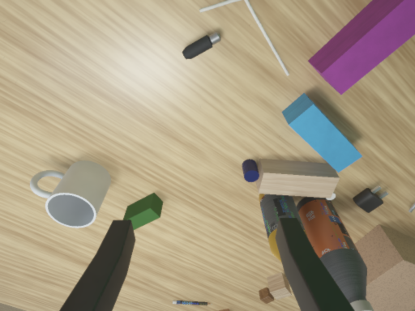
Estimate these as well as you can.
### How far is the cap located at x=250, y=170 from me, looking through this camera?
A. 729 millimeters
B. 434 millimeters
B

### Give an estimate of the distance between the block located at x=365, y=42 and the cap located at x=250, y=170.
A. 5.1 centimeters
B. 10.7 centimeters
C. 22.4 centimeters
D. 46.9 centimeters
C

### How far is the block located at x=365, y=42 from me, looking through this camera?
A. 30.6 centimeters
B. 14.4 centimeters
A

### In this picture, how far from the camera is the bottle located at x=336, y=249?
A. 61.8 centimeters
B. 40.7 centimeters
B

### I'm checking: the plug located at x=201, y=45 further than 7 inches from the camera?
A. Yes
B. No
A

